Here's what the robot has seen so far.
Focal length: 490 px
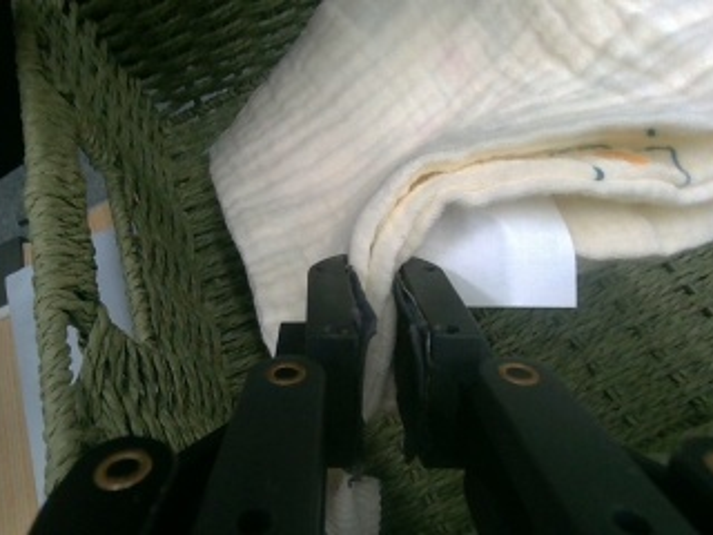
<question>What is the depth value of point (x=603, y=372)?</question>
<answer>~19.1 centimetres</answer>
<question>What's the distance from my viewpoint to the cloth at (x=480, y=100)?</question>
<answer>~13.1 centimetres</answer>
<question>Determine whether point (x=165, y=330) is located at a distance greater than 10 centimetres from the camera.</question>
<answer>Yes</answer>
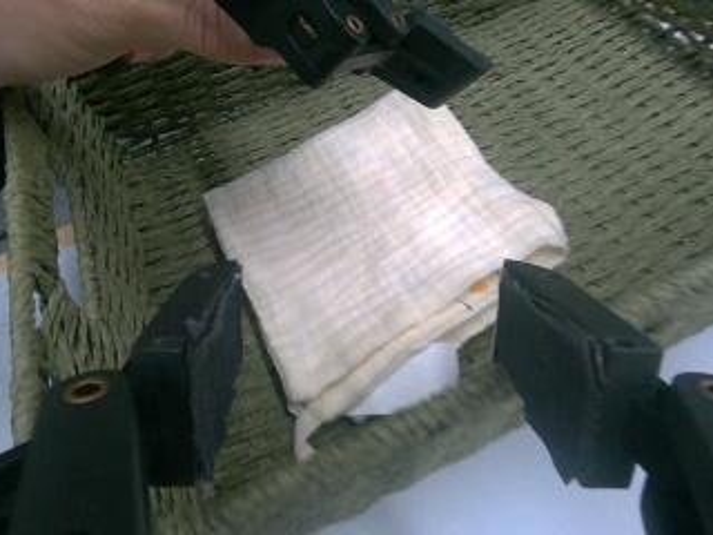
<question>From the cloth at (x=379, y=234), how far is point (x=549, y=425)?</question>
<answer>~17.2 centimetres</answer>
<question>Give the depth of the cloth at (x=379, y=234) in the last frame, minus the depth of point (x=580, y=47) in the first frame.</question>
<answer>13.0 centimetres</answer>
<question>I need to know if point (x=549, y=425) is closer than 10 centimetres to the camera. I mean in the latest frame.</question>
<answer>Yes</answer>
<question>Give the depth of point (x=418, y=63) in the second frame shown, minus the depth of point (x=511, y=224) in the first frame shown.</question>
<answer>3.8 centimetres</answer>
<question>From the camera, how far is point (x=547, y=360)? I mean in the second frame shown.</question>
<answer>~8.3 centimetres</answer>
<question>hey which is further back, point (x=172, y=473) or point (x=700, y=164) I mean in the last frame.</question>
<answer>Point (x=700, y=164)</answer>
